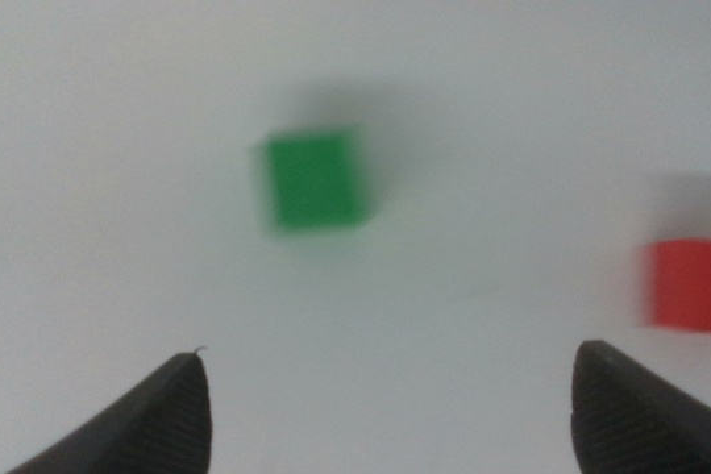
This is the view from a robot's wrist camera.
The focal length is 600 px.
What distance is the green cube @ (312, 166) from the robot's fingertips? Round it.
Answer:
Roughly 0.20 m
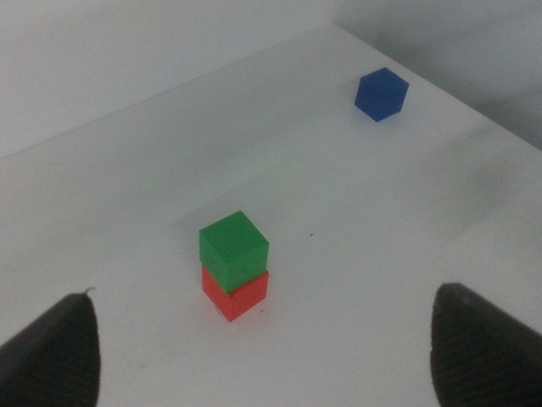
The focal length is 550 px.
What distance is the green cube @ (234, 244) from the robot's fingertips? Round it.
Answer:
Roughly 0.40 m
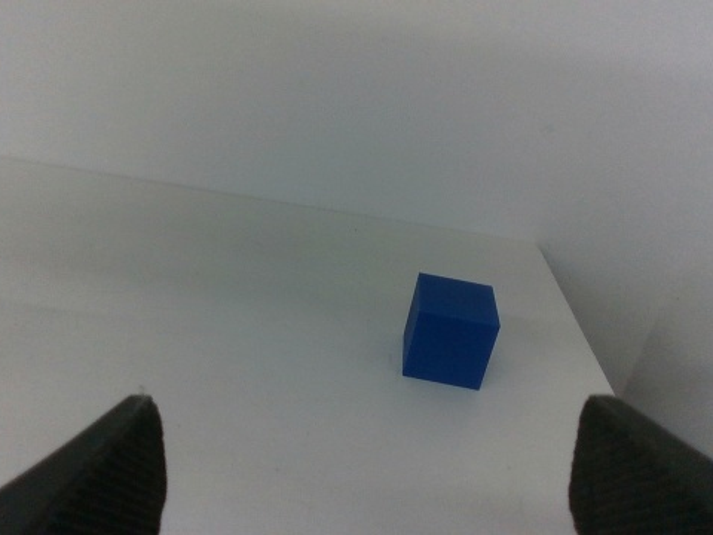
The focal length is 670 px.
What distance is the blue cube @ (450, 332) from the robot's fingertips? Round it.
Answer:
Roughly 0.29 m
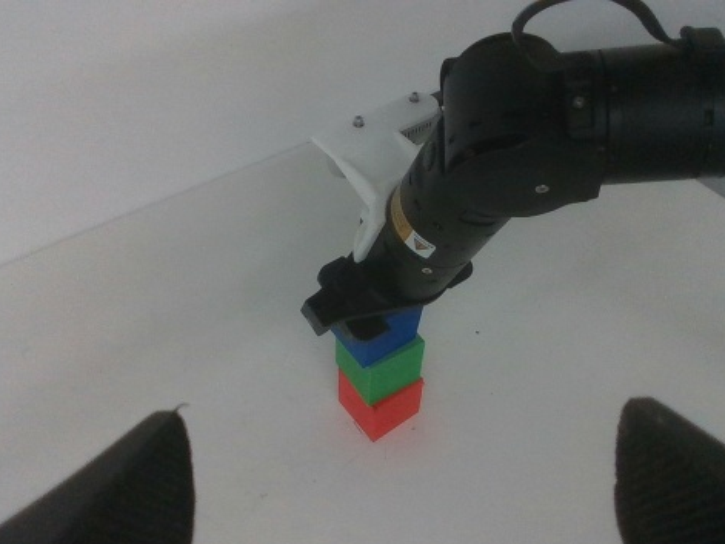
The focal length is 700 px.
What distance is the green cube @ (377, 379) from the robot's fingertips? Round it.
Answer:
Roughly 0.41 m
